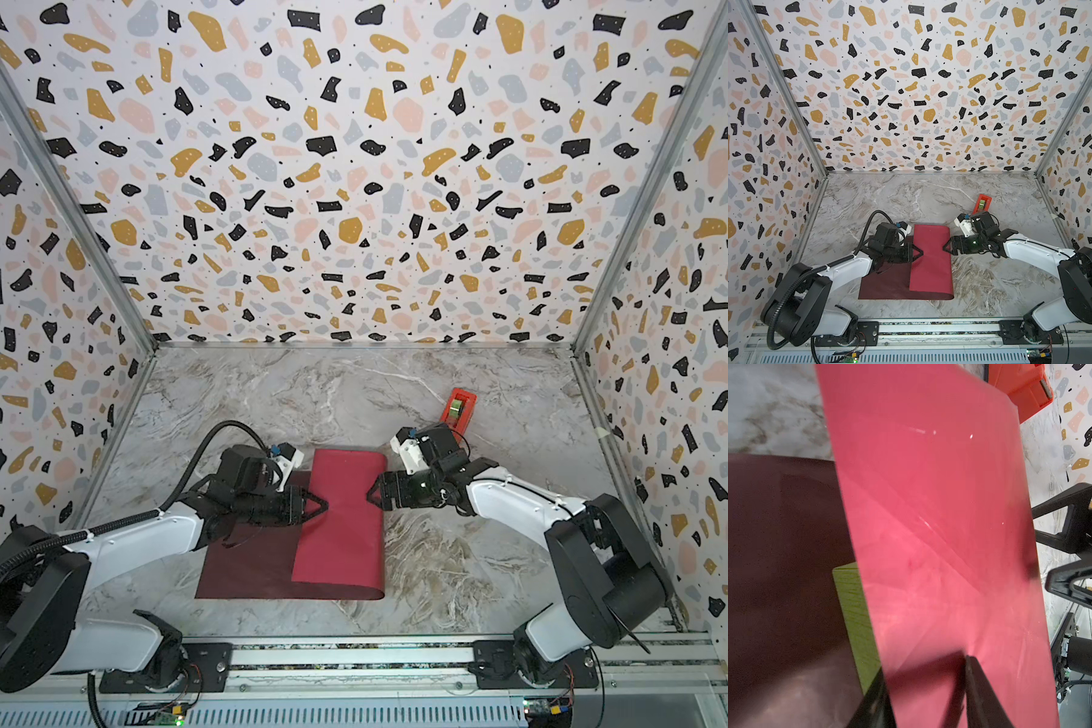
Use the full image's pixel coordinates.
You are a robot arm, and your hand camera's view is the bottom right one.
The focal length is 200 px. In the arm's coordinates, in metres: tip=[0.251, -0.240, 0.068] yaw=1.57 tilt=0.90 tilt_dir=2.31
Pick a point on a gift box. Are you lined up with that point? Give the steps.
Gift box: at (850, 616)
Where the gripper would land if lowered straight down: (930, 674)
Gap right in the picture ≈ -0.016 m
Gap up in the picture ≈ 0.020 m
Picture right, in the arm's axes = (cos(yaw), sin(yaw)) = (cos(1.57), sin(1.57)) = (0.001, 1.000)
Picture up, in the arm's axes = (-sin(yaw), cos(yaw)) = (-1.000, 0.001)
Move = gap right · picture right + gap up · picture up = -0.016 · (0.001, 1.000) + 0.020 · (-1.000, 0.001) = (-0.020, -0.016) m
Target = tip + move = (0.251, -0.240) + (-0.020, -0.016) = (0.231, -0.256) m
Length of the move = √((-0.020)² + (-0.016)²) = 0.026 m
Lined up (within 0.02 m)? 0.026 ≥ 0.02, so no
